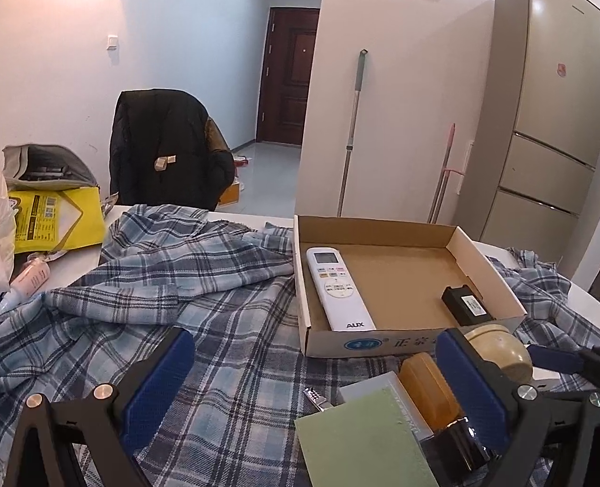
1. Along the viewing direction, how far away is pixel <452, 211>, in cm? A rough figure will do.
roughly 156 centimeters
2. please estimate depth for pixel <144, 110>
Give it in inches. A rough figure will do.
roughly 43 inches
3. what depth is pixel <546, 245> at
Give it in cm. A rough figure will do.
roughly 102 centimeters
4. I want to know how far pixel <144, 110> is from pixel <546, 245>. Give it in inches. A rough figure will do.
roughly 78 inches
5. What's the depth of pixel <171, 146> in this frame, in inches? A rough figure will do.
roughly 47 inches
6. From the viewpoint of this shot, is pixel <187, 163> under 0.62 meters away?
no
